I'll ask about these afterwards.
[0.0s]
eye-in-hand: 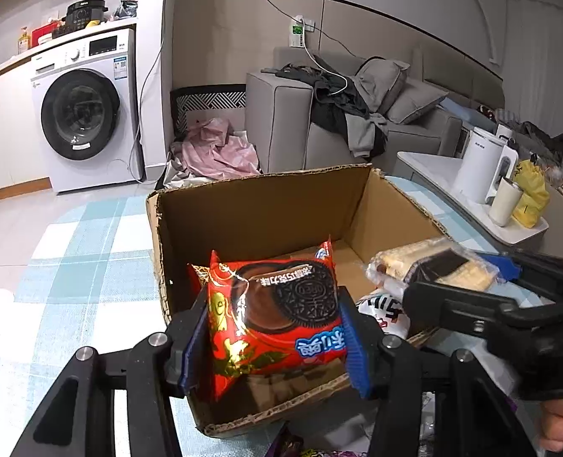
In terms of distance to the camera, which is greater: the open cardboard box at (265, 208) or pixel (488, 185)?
pixel (488, 185)

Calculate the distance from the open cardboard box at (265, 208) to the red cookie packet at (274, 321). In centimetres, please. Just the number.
17.5

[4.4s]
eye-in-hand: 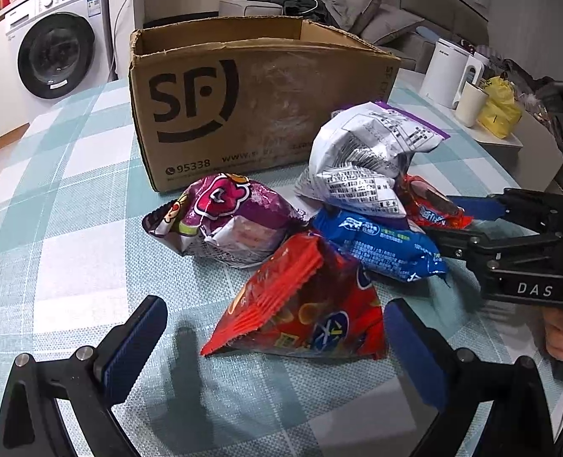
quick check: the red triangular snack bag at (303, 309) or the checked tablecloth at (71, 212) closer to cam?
red triangular snack bag

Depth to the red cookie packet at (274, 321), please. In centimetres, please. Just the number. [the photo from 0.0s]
9.9

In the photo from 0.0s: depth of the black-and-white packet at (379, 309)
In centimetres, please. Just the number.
18.9

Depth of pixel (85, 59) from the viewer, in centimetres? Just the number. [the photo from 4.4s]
95.2

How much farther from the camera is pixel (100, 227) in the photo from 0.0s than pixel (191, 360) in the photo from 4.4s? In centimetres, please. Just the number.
21.2

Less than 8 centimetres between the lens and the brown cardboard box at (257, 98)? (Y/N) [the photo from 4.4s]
N

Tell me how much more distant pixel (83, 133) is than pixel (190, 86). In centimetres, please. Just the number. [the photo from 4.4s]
12.2

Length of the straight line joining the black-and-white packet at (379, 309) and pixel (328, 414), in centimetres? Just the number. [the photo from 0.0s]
10.6

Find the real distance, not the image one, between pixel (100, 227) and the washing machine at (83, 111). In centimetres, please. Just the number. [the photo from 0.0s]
139.6

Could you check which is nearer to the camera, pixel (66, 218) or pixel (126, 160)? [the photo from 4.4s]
pixel (66, 218)

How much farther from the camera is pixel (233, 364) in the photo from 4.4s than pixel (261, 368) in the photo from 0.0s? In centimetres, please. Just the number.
4.4

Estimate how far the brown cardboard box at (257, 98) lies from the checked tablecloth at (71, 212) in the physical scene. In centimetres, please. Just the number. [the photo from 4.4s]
20.1

